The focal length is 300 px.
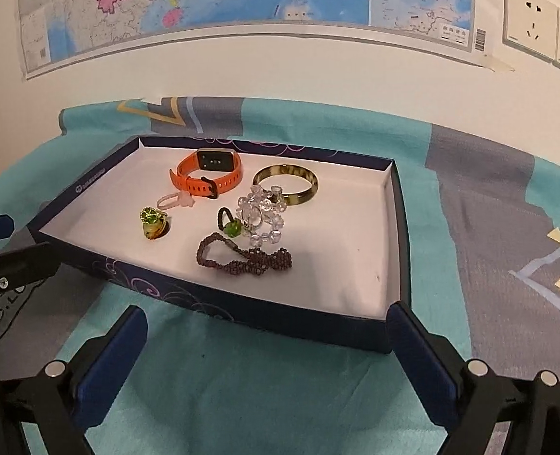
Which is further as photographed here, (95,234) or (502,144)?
(502,144)

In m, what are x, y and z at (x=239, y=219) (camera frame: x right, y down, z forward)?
(-0.031, -0.006, 0.223)

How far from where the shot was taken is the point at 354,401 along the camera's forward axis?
0.425 feet

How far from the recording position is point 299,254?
213mm

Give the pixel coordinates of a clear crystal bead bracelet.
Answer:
(262, 216)

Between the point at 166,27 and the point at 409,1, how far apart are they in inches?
13.42

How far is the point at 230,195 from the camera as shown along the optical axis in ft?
0.882

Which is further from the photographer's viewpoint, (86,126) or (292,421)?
(86,126)

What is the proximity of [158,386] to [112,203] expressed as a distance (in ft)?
0.651

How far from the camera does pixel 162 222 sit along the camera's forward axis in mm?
223

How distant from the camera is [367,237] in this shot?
0.742 feet

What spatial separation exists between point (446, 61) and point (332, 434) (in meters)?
0.390

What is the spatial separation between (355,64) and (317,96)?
6.8 centimetres

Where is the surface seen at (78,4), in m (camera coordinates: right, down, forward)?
(-0.367, -0.417, 0.328)

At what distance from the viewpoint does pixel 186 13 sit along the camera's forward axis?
325 millimetres

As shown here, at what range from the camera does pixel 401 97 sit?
1.075 ft

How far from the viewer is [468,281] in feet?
0.614

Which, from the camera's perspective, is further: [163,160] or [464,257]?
[163,160]

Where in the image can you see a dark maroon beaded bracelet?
(247, 261)
